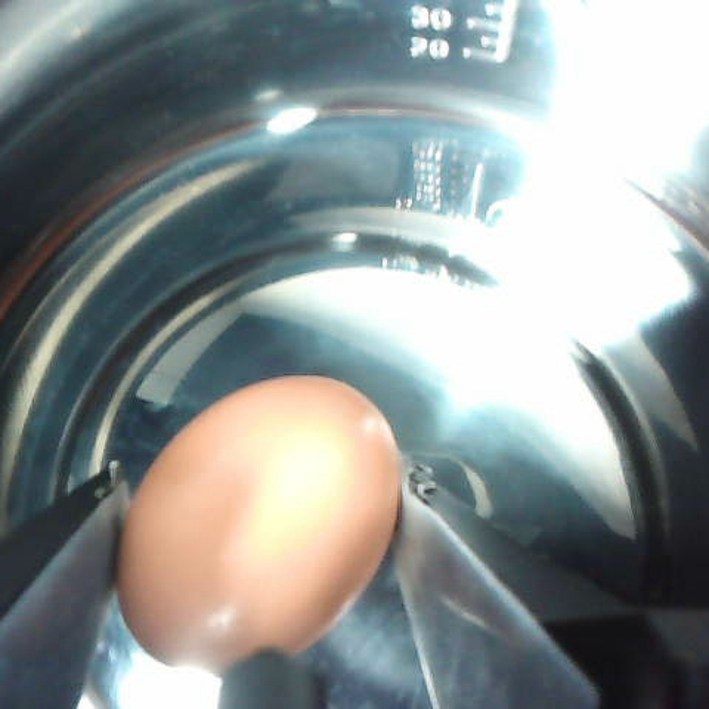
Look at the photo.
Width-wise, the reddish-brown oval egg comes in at 0.056 meters.
